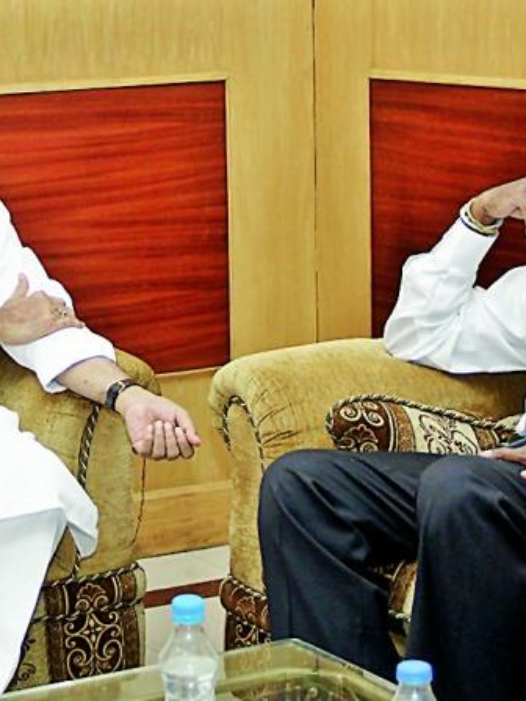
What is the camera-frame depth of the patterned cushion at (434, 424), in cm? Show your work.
Edge pixels: (326, 422), (513, 429)
True span parallel to the image plane ≈ 32.4 cm
Apparent span = √((513 - 326)² + (429 - 422)²) = 187 px
Focal length ≈ 2050 px
Depth = focal length · true span / apparent span = 2050 · 32.4 / 187 = 355.2 cm
